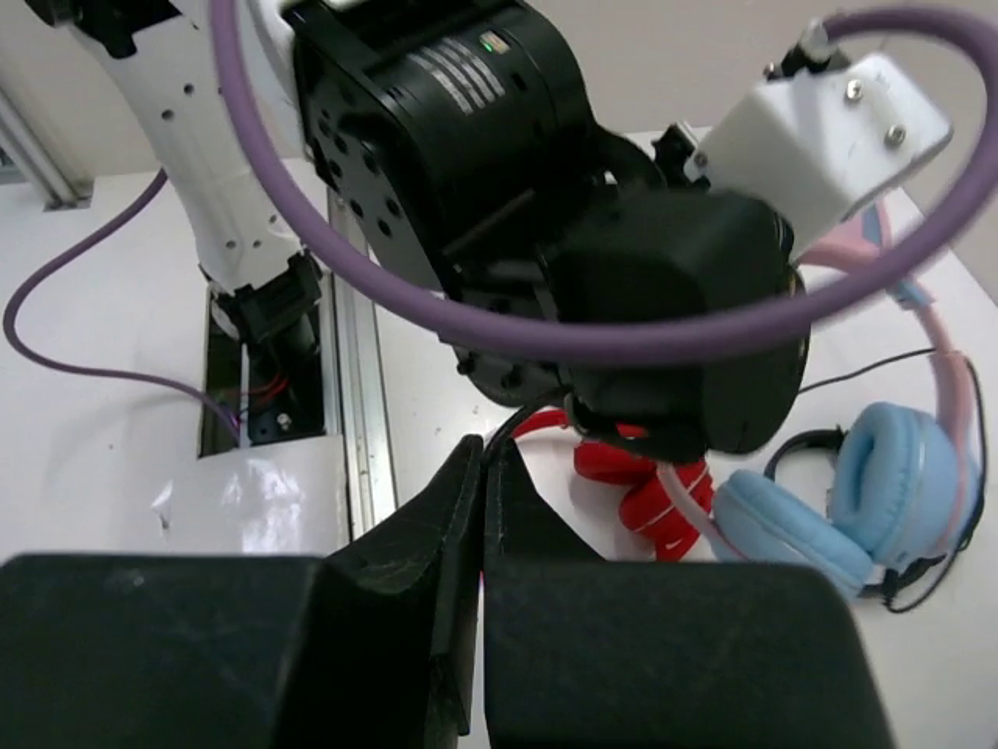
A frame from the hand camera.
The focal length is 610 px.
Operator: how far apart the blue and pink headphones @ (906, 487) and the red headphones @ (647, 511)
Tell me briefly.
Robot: roughly 20 centimeters
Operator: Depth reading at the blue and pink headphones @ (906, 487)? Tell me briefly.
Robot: I'd estimate 30 centimeters.
